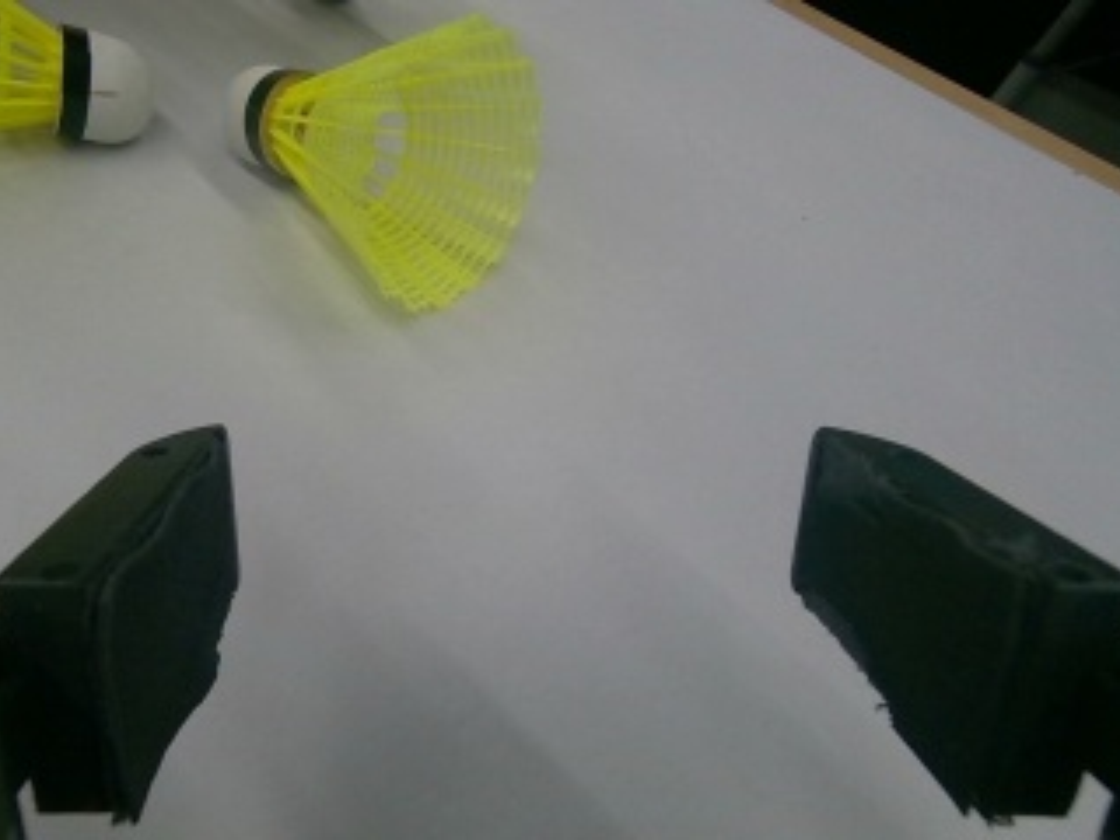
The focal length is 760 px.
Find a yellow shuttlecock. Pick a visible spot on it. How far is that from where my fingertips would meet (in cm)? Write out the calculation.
Where the fingertips would meet: pixel (510, 464), depth ≈ 11.2 cm
Yellow shuttlecock: pixel (439, 96), depth ≈ 18.3 cm
Forward = object depth - fingertip depth = 18.3 - 11.2 = 7.1 cm
Right of the fingertips ≈ -1.1 cm
Down from the fingertips ≈ -8.5 cm
Total distance = √(forward² + right² + down²) = √(7.1² + (-1.1)² + (-8.5)²) = 11.1 cm
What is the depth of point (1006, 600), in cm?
6.6
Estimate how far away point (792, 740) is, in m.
0.138
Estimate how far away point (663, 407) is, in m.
0.186
